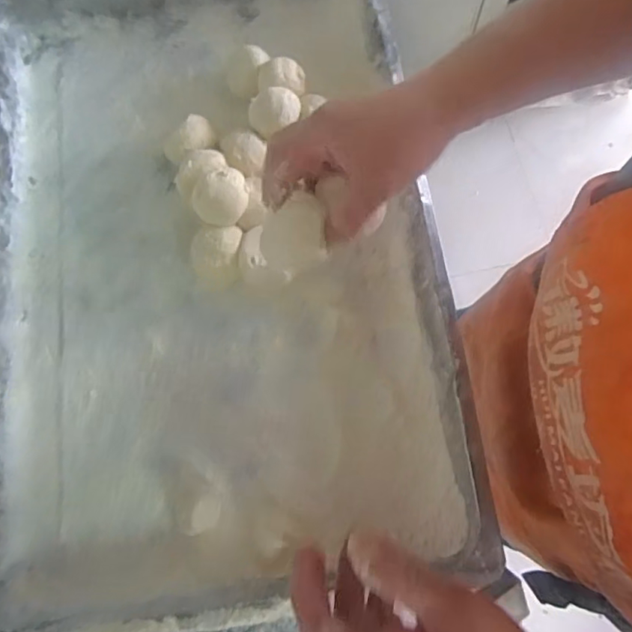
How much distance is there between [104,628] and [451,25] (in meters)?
1.16

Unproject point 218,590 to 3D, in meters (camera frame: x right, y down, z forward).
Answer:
(-0.070, 0.199, 0.396)

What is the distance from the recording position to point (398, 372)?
1.474ft

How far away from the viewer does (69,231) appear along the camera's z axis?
50.8 centimetres

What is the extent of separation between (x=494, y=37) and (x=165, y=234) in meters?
0.33

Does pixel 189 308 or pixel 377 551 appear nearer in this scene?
pixel 377 551

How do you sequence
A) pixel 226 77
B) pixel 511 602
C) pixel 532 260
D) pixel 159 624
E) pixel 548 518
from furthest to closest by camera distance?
pixel 511 602
pixel 226 77
pixel 532 260
pixel 548 518
pixel 159 624

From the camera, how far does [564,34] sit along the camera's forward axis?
314 mm

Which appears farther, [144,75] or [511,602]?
[511,602]

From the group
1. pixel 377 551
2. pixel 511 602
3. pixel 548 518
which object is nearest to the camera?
pixel 377 551

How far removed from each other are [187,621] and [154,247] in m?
0.31

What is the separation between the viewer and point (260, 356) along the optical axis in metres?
0.47

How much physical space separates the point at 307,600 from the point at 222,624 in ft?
0.40

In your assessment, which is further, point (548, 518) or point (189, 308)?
point (189, 308)

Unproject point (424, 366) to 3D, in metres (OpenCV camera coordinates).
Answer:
(0.092, 0.042, 0.444)

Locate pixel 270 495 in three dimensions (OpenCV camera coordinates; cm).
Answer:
(-3.6, 14.3, 43.1)

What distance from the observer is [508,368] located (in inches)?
18.48

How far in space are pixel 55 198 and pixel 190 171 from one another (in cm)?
14.2

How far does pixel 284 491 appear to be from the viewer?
0.43 m

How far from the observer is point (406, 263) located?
0.47 m

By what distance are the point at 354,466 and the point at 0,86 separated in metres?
0.48

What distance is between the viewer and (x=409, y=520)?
0.41 metres

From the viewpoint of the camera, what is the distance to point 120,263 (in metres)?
0.50
